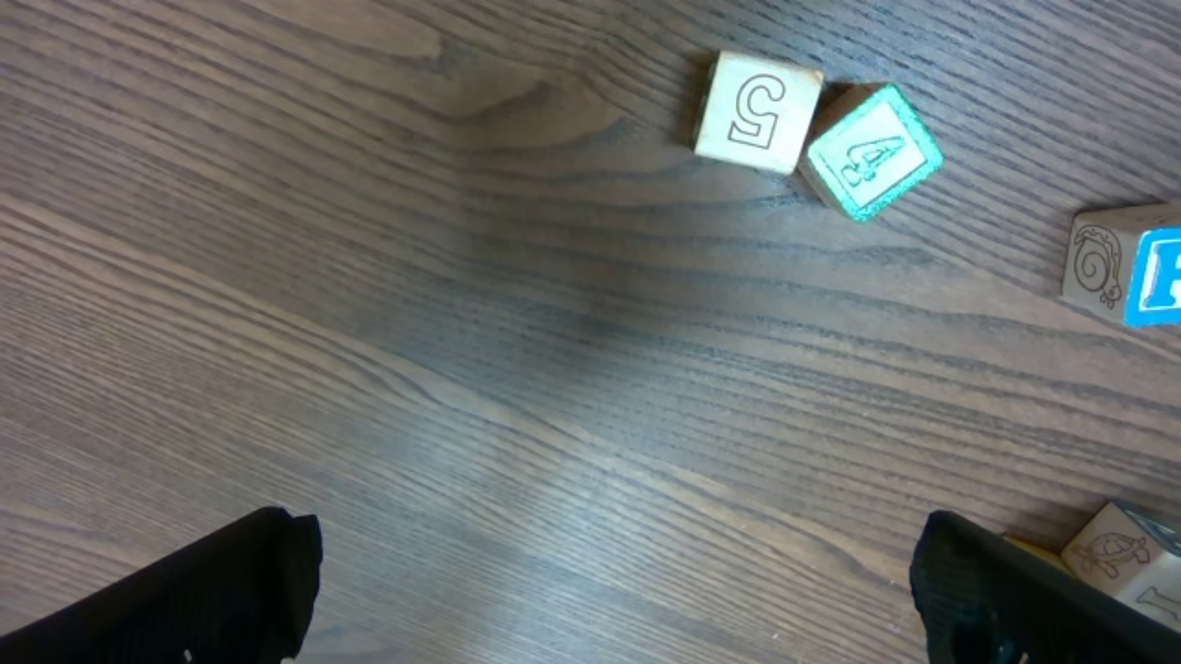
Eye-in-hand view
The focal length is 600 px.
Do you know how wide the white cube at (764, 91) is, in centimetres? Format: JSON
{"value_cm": 3.1}
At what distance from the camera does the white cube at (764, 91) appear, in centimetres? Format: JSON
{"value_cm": 17.2}
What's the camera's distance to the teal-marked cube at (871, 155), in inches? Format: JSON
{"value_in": 6.9}
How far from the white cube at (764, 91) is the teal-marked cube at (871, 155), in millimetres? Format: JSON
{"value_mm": 37}
